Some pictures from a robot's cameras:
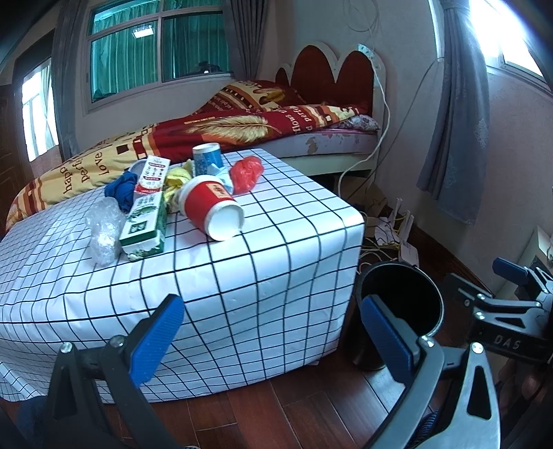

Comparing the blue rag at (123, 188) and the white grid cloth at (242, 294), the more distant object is the blue rag.
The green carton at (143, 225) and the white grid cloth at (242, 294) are sixteen centimetres apart.
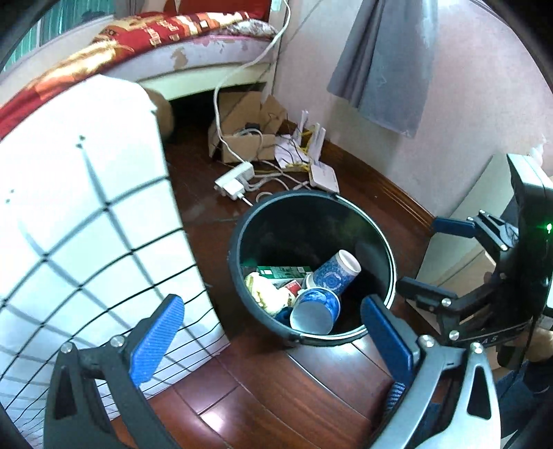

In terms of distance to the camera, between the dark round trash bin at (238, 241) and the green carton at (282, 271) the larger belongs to the green carton.
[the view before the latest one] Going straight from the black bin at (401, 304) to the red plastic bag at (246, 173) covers fifty-five centimetres.
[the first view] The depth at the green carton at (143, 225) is twenty-four centimetres.
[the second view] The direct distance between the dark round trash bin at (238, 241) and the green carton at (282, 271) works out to nineteen centimetres.
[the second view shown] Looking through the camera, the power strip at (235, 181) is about sixty-three centimetres away.
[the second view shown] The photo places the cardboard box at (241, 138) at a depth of sixty-eight centimetres.
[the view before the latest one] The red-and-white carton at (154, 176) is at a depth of thirty-six centimetres.
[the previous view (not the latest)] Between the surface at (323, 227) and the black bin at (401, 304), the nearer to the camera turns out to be the surface at (323, 227).
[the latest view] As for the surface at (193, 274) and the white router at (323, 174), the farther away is the white router at (323, 174).
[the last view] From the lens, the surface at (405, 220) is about seventy centimetres away.
